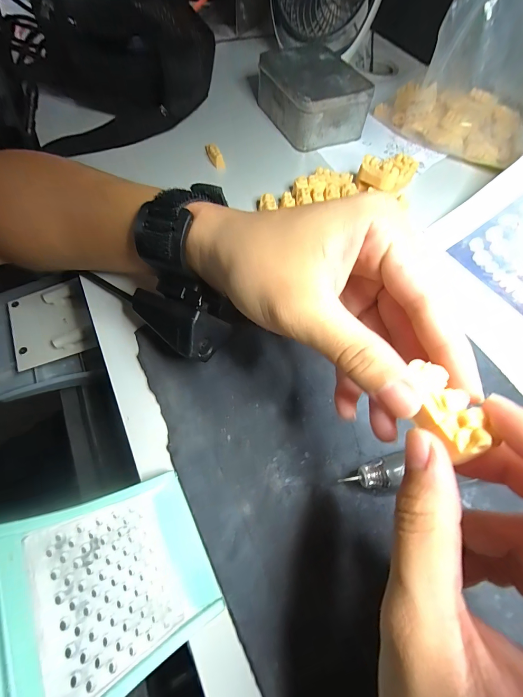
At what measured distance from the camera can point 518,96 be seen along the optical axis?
12.50 inches

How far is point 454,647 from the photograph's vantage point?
84 millimetres

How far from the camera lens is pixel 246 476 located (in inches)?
7.53

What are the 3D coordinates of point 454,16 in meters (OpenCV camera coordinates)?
(0.175, -0.303, 0.279)

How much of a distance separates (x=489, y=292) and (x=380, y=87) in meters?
0.366

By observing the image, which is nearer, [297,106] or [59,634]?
[59,634]

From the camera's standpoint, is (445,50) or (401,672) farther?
(445,50)

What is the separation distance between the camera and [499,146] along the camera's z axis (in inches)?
14.09

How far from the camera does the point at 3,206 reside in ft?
0.699

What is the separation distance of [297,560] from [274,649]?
3.9cm

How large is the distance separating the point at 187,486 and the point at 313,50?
0.480 metres

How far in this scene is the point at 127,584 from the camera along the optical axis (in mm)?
144

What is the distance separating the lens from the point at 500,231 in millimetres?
287

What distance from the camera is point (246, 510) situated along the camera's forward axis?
18.2cm

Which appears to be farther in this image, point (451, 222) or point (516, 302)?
point (451, 222)

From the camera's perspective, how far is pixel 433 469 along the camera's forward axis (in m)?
0.104

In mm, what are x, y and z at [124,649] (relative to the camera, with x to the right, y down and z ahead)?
(-57, 126, 128)

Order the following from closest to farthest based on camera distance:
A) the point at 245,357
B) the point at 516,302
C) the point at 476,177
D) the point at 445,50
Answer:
the point at 245,357 → the point at 516,302 → the point at 445,50 → the point at 476,177

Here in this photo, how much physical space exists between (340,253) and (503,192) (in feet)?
0.927

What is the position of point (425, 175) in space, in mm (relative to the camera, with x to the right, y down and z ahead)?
(185, -195, 346)

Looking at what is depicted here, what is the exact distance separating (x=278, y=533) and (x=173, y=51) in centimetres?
46.2

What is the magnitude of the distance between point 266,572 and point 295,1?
0.622 meters

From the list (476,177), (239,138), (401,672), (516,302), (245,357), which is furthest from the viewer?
(239,138)
